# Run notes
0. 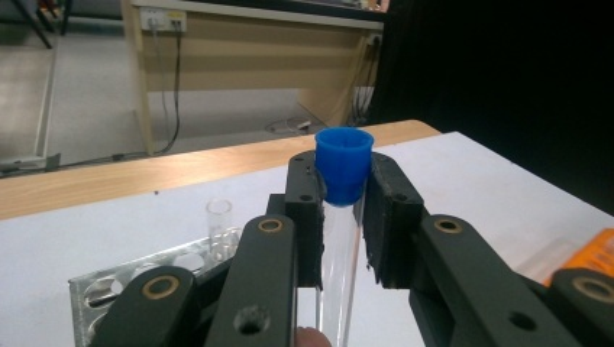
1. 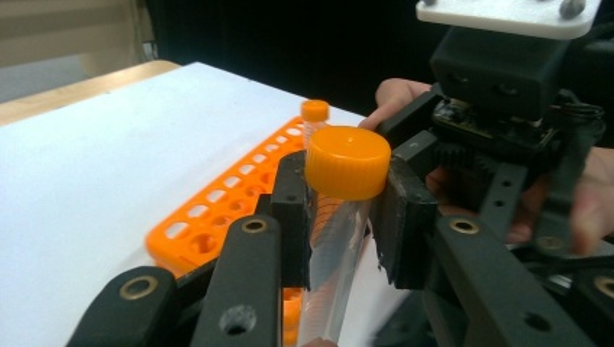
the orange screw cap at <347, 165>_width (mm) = 23
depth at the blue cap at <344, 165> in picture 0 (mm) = 95
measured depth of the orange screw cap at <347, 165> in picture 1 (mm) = 82
